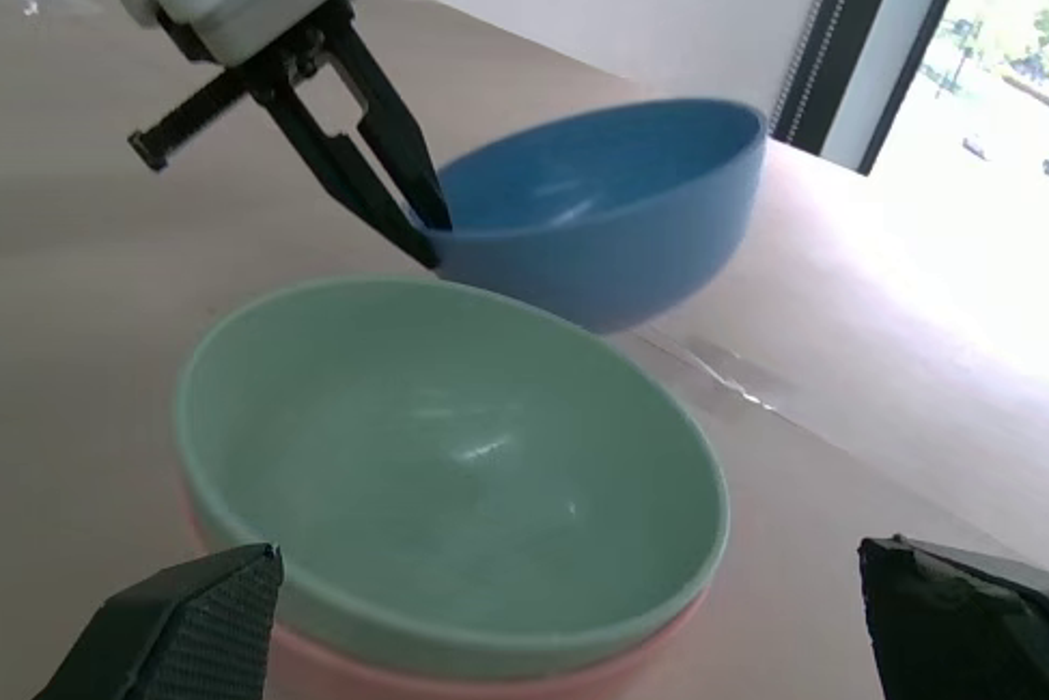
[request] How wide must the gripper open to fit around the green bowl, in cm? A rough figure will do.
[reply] 13 cm
